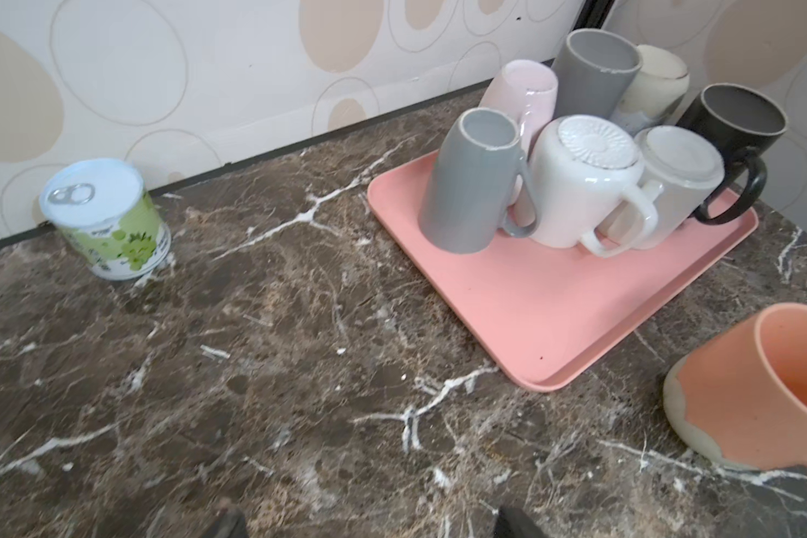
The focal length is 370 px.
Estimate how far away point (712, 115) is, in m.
0.345
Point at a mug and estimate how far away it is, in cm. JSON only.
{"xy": [787, 401], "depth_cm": 21.6}
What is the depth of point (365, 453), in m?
0.273
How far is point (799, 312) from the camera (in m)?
0.249
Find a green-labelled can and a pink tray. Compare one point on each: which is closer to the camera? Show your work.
Green-labelled can: at (104, 220), depth ≈ 28.5 cm
Pink tray: at (532, 310), depth ≈ 34.2 cm
Depths: 28.5 < 34.2
Answer: green-labelled can
